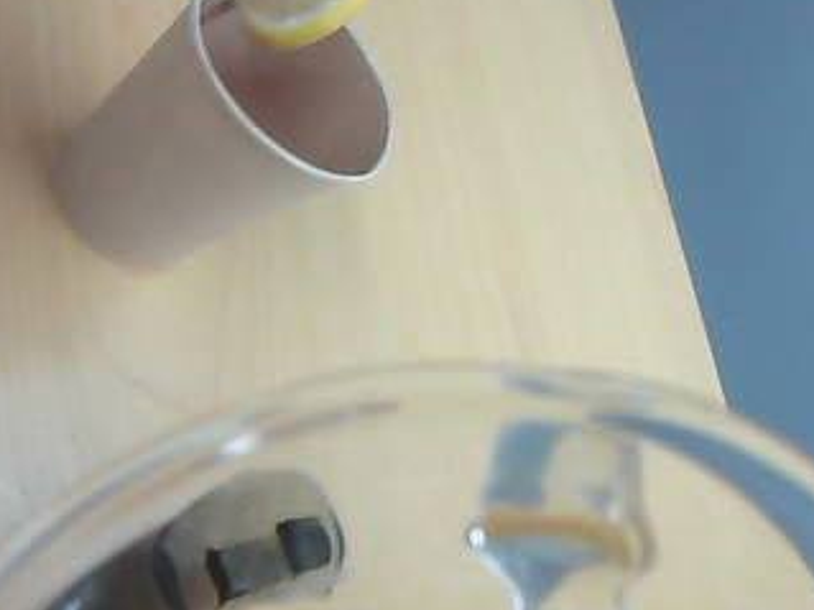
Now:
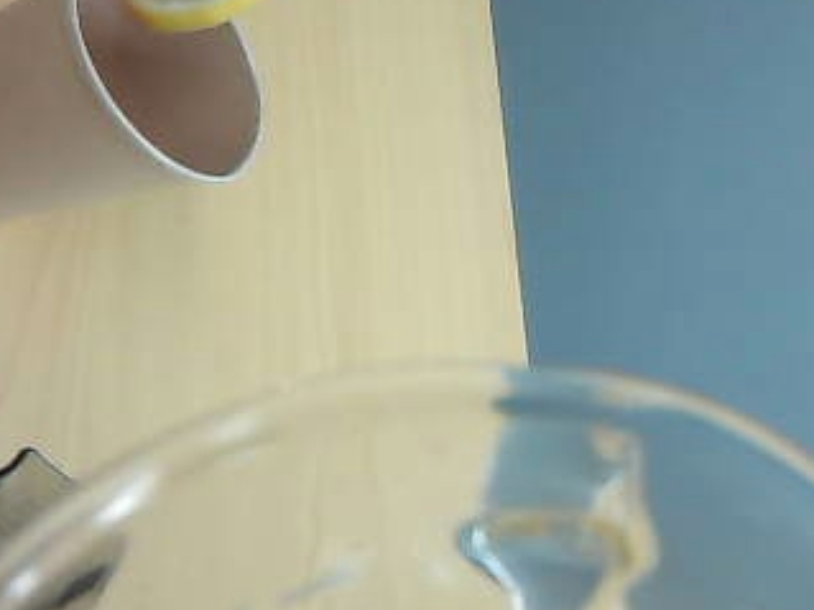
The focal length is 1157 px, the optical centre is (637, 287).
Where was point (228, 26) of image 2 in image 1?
[343, 32]
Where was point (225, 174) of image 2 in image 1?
[366, 172]
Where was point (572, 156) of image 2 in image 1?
[719, 105]
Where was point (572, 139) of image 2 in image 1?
[716, 87]
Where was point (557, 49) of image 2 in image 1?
[686, 1]
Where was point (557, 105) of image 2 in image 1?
[695, 57]
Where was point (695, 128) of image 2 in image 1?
out of view
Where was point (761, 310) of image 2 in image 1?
out of view
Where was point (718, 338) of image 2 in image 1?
out of view
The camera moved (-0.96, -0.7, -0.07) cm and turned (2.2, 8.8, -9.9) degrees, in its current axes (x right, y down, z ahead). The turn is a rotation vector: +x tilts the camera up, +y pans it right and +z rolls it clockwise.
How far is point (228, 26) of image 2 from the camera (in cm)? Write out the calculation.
Same point in image 1: (343, 32)
Lens distortion: small
Without the rotation = (343, 32) rotated by (-2.2, -8.8, 9.9) degrees = (197, 2)
Disparity in x = 197 − 228 = -31 px
Pixels from centre = 197 − 637 = -440 px
Depth = (focal length × move right − pixels from centre × move ahead) ÷ disparity = (1157 × (-0.96) − (-440) × (-0.07)) ÷ (-31) = (-1110.72 − 30.8) ÷ (-31) = -1141.52 ÷ (-31) = 36.8 cm
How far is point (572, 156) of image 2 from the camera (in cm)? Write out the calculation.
Same point in image 1: (719, 105)
Lens distortion: small
Without the rotation = (719, 105) rotated by (-2.2, -8.8, 9.9) degrees = (568, 152)
Disparity in x = 568 − 572 = -4 px, too small to triangulate
Depth by eye ≈ 211.2 cm
